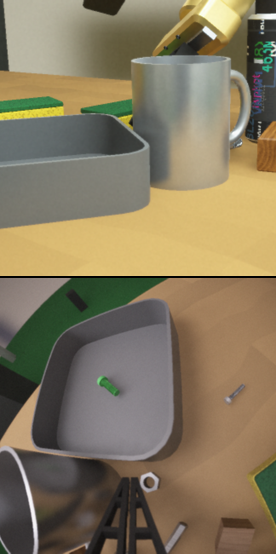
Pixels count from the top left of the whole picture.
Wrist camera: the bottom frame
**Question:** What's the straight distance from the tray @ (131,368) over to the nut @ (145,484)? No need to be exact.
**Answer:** Roughly 123 mm.

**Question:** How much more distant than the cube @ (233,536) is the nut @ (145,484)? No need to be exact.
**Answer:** Roughly 58 mm.

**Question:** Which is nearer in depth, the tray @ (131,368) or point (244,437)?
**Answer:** Point (244,437).

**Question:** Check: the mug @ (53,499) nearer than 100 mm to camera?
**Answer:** Yes.

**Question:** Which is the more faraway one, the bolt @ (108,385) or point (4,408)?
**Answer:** Point (4,408).

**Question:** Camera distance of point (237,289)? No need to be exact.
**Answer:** Roughly 160 mm.

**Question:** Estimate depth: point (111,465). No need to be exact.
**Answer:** Roughly 163 mm.

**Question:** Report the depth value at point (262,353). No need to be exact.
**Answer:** Roughly 129 mm.

